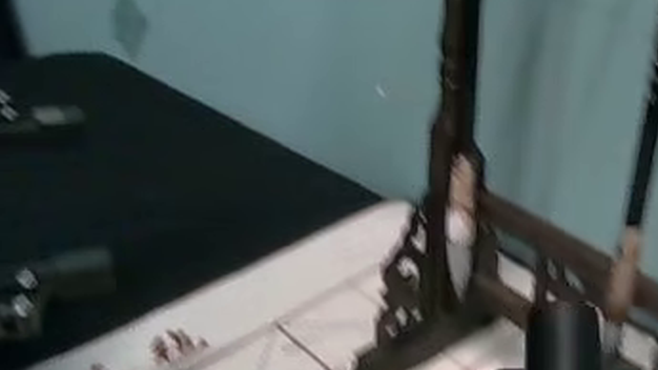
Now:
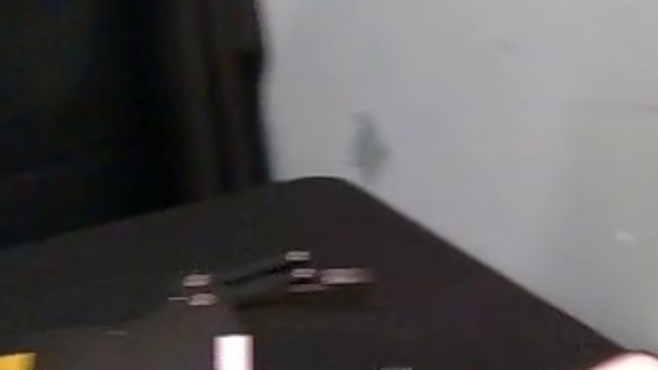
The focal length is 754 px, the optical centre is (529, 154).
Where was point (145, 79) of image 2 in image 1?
out of view
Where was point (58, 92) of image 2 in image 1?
out of view
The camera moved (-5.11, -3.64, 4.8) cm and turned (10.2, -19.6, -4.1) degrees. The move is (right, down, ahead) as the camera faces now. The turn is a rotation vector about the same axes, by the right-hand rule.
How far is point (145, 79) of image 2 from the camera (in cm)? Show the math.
Same point in image 1: out of view, so can't triangulate
Estimated depth ≈ 85.6 cm
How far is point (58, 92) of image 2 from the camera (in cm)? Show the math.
Same point in image 1: out of view, so can't triangulate
Estimated depth ≈ 78.8 cm
